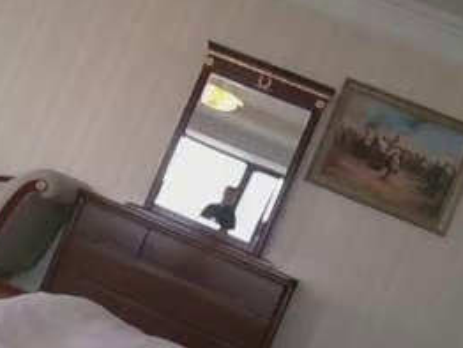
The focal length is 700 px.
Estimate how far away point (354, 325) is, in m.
3.663
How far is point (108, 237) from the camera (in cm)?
335.2
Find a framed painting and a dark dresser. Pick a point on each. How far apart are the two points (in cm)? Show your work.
Framed painting: pixel (398, 158), depth ≈ 367.2 cm
Dark dresser: pixel (205, 295), depth ≈ 327.8 cm
Offset in the image plane ≈ 122.0 cm
Depth offset = 367.2 - 327.8 = 39.4 cm
Total distance = sqrt(offset in the image plane^2 + depth offset^2) = sqrt(122.0^2 + 39.4^2) = 128.2 cm
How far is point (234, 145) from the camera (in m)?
3.747
